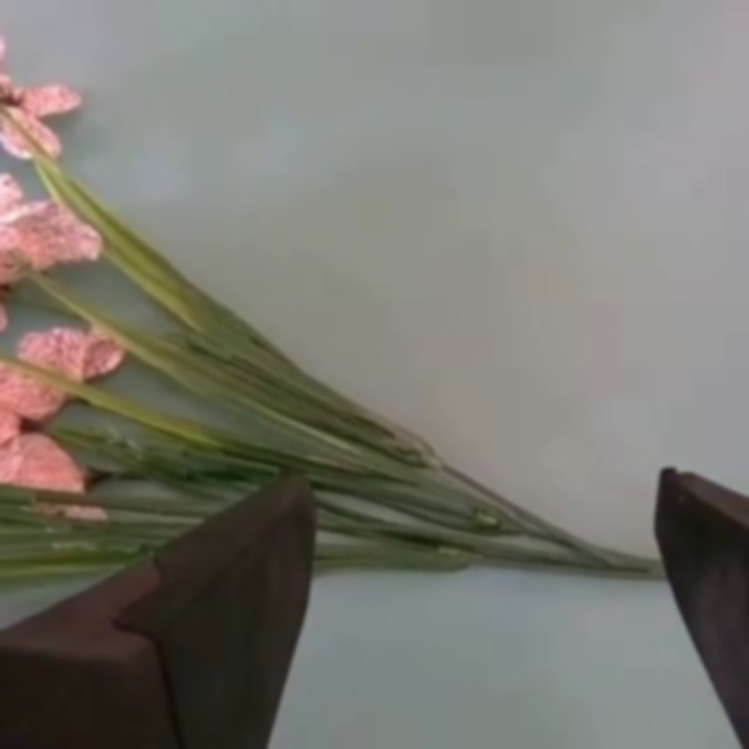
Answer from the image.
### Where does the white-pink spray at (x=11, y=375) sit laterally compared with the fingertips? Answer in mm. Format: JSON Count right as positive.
{"right_mm": -117}

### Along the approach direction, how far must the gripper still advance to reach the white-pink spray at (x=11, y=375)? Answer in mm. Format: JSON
{"estimate_mm": 64}

